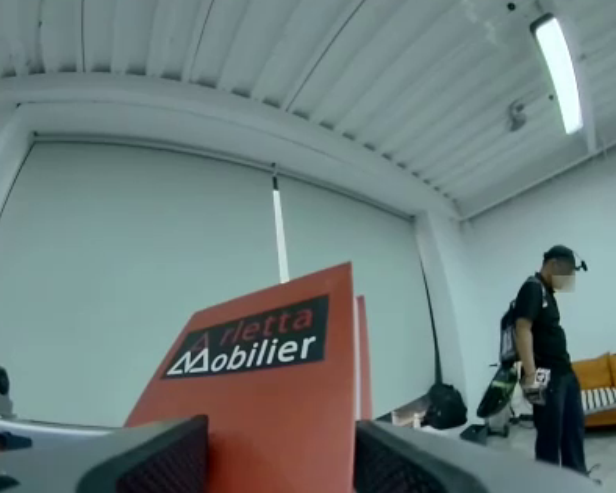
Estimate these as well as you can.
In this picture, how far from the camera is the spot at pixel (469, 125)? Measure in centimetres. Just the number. 195.9
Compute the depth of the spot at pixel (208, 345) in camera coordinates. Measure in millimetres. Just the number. 124
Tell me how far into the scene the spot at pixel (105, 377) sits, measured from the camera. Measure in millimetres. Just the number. 704
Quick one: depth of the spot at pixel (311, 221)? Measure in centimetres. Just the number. 179.6
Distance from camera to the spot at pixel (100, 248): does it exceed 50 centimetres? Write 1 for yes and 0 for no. 1
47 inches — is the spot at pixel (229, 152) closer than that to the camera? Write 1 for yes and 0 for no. 0
